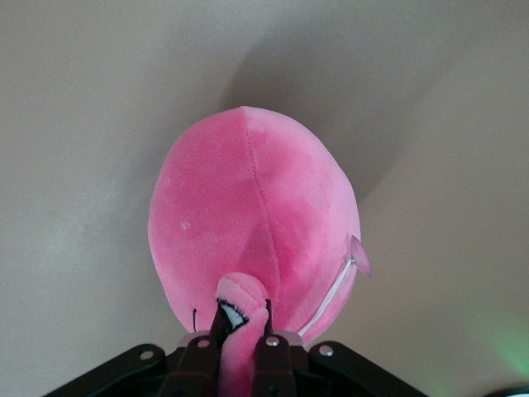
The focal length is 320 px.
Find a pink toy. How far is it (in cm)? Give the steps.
Position in the image: (254, 223)
Opposite edges: (194, 125), (312, 339)
Apparent size = sqrt((312 - 194)^2 + (339 - 125)^2) = 244 px
True size ≈ 12.9 cm
Distance from the camera = focal length * true size / apparent size = 320 * 12.9 / 244 = 16.9 cm
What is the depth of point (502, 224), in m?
0.365
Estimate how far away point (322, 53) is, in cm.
27.0
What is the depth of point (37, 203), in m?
0.320
